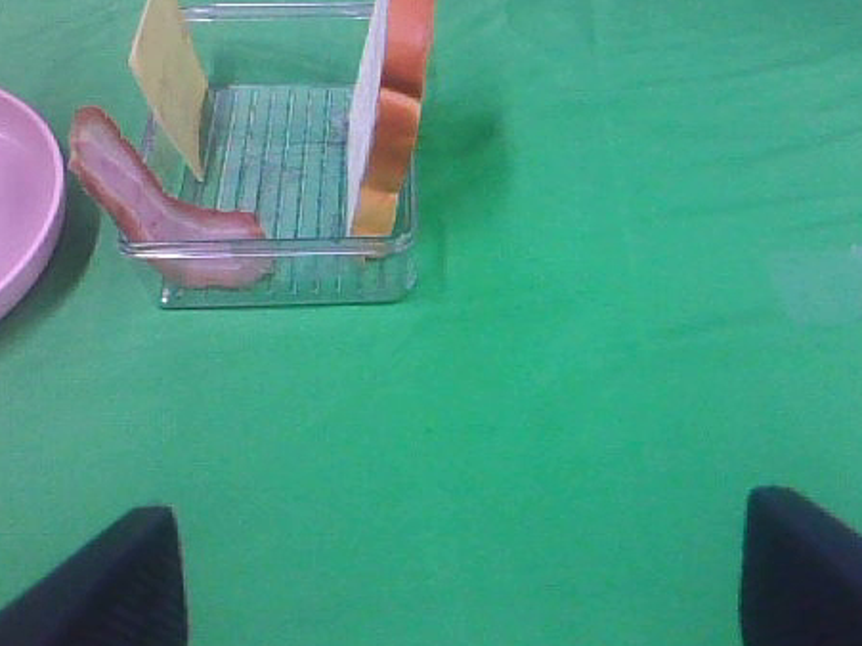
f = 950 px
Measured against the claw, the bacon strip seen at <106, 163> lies left.
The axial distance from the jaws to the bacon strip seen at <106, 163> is 31.7 centimeters.
